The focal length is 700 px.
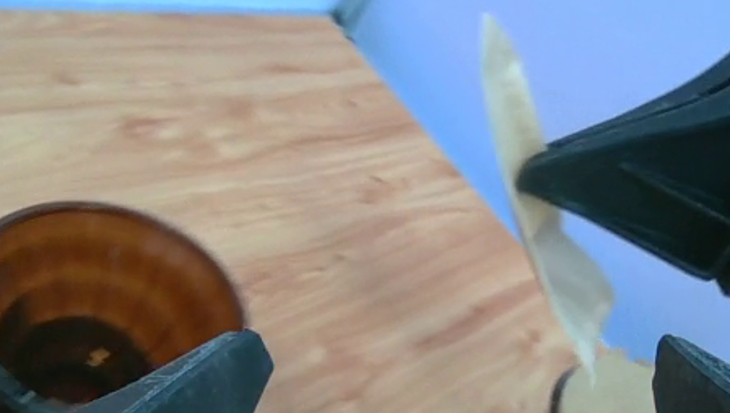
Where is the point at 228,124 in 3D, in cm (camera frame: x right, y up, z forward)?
(-13.0, 7.9, 72.1)

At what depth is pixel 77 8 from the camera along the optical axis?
28.52 inches

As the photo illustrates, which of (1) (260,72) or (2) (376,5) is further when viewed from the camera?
(2) (376,5)

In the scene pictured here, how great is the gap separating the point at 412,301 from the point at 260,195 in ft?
0.569

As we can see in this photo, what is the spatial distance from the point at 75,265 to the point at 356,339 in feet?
1.102

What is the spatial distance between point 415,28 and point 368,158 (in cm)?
25.7

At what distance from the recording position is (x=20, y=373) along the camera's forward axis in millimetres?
302

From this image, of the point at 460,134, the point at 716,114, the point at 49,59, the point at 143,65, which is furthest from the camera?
the point at 460,134

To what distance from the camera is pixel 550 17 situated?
2.739 feet

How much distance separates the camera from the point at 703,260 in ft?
0.804

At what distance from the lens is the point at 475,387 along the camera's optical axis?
2.105 feet

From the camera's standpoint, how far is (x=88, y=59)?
0.685 meters

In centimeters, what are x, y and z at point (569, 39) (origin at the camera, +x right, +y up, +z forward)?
(24.3, 19.7, 82.3)

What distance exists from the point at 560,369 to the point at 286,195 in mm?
335

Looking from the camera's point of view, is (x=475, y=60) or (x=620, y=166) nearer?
(x=620, y=166)

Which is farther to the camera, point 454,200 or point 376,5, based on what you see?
point 376,5

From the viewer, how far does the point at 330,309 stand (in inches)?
24.40

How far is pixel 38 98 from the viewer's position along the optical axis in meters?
0.622

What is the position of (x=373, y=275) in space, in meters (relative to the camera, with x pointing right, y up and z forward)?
(0.010, -0.067, 0.677)

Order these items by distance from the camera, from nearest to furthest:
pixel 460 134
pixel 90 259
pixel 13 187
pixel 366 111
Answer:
pixel 90 259 < pixel 13 187 < pixel 366 111 < pixel 460 134

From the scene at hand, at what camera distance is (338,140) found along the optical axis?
31.32 inches

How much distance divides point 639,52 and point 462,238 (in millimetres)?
288

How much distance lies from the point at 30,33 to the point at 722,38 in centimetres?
66.6
